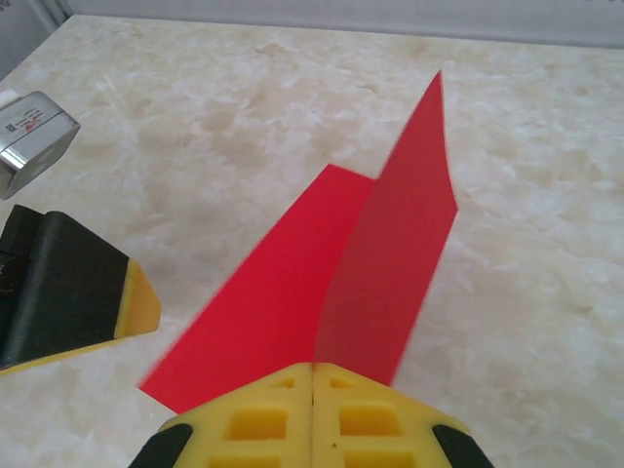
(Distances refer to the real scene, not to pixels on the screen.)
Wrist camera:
(1) How much distance lies between the point at x=422, y=384 and the point at x=185, y=108, point to point?
Solution: approx. 0.384 m
(2) What is the distance between the camera and the point at x=432, y=42?
Solution: approx. 0.486 m
(3) Is it the case that the point at x=142, y=367 is closer to the camera than the point at x=185, y=108? Answer yes or no.
Solution: yes
(4) Note to self: check how much farther the point at x=479, y=107 is from the camera than the point at x=591, y=322.
Solution: approx. 0.131 m
(5) At what distance from the camera does the point at x=138, y=121 appear?
Solution: approx. 0.441 m
(6) need distance the point at x=591, y=322 to the point at x=432, y=42
Solution: approx. 0.377 m
(7) What's the depth to the point at x=422, y=384?
Solution: approx. 0.268 m
